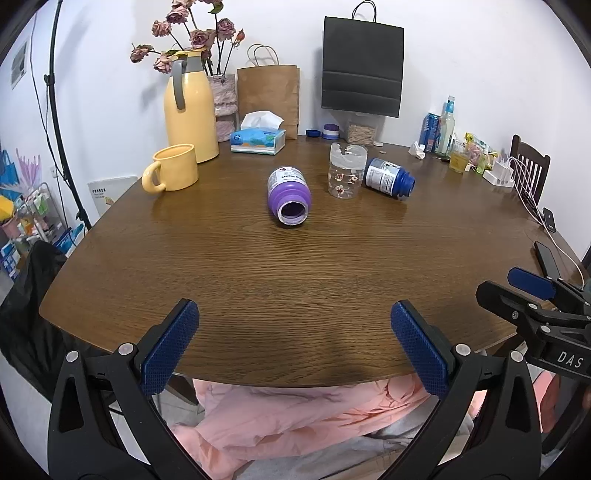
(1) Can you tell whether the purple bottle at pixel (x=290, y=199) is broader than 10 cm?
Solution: no
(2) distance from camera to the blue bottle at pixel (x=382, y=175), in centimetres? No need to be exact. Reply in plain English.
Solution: Along the camera's viewing axis, the blue bottle at pixel (x=382, y=175) is 40 cm out.
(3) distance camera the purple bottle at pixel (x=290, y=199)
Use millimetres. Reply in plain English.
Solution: The range from the camera to the purple bottle at pixel (x=290, y=199) is 301 mm.
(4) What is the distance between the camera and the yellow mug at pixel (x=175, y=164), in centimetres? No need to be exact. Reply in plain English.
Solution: Seen from the camera, the yellow mug at pixel (x=175, y=164) lies at a depth of 39 cm.
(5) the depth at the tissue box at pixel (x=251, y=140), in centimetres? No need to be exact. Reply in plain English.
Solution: From the lens, the tissue box at pixel (x=251, y=140) is about 57 cm away.
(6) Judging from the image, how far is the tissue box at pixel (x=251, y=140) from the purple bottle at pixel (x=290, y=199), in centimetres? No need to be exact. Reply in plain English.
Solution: The estimated distance from the purple bottle at pixel (x=290, y=199) to the tissue box at pixel (x=251, y=140) is 35 cm.
